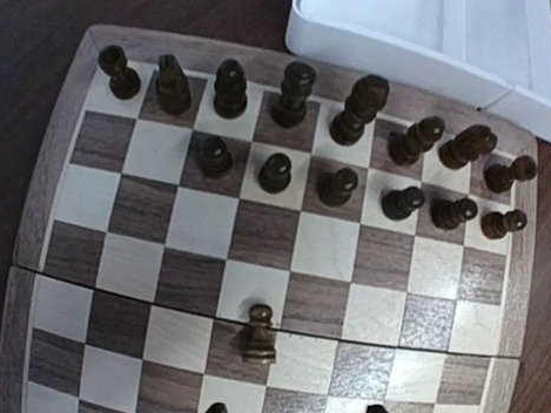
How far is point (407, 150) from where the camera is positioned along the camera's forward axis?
0.19 metres

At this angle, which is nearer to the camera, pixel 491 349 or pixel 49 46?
pixel 491 349

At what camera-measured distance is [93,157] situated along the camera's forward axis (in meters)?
0.19

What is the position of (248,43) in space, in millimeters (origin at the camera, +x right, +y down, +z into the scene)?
(-18, -102, 234)

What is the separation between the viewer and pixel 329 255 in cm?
19.0

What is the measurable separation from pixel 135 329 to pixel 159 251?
39 millimetres

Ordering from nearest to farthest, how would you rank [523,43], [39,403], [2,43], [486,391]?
[39,403] < [486,391] < [2,43] < [523,43]

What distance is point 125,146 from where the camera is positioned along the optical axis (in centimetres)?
19.1

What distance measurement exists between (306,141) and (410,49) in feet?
0.26

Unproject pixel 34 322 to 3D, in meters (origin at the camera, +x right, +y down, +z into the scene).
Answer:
(-0.124, 0.058, 0.171)

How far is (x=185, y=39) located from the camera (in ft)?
0.67

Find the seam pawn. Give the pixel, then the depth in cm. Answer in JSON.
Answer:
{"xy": [257, 333], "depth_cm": 17.6}

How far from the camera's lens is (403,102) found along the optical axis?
21.0 centimetres

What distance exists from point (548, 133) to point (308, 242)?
19.6 centimetres

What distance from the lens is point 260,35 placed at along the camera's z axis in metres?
0.24

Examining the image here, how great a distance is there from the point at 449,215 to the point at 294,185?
3.16 inches

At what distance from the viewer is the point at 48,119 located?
0.705 feet

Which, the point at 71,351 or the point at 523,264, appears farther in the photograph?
the point at 523,264
